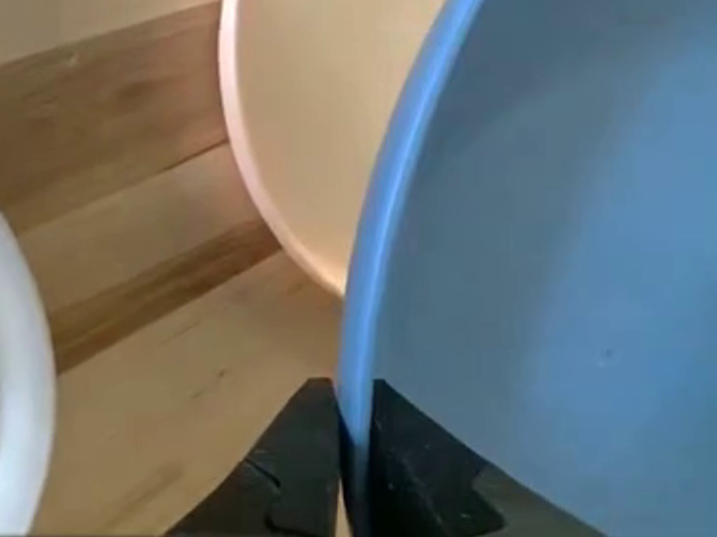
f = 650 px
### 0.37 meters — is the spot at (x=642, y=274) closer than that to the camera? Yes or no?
Yes.

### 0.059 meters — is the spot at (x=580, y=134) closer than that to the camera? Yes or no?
No.

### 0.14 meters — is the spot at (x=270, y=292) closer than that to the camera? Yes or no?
No.

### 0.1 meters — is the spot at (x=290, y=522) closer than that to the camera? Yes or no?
Yes.

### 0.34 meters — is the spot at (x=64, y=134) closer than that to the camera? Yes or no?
Yes.

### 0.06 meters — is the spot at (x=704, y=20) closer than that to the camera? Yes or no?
No.

